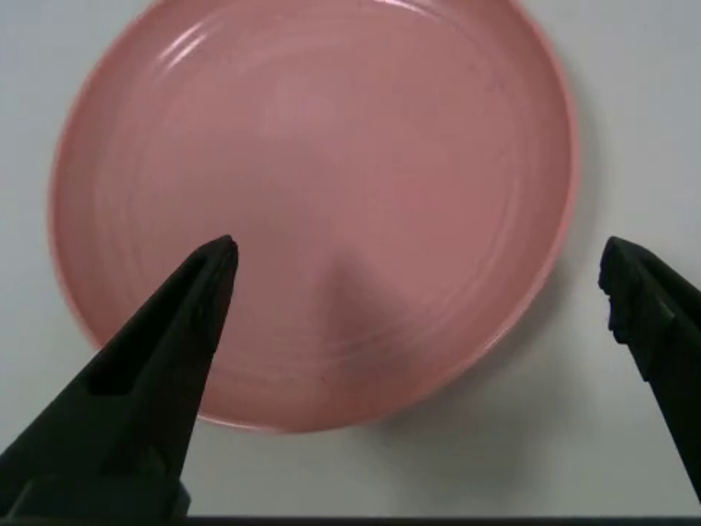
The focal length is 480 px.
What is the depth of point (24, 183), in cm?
18.2
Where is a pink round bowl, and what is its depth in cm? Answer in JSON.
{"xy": [343, 130], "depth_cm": 16.7}
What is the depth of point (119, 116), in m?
0.17
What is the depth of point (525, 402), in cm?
13.4
